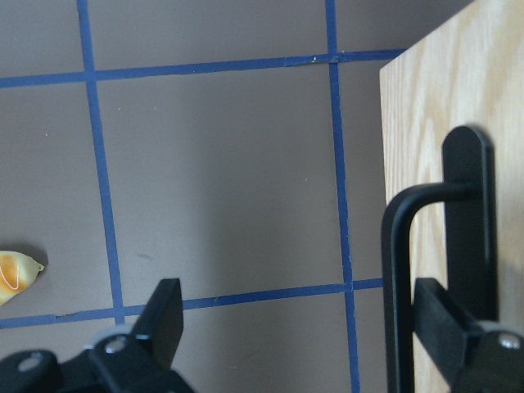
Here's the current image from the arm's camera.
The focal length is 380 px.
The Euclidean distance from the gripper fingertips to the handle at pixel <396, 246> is 44 mm.
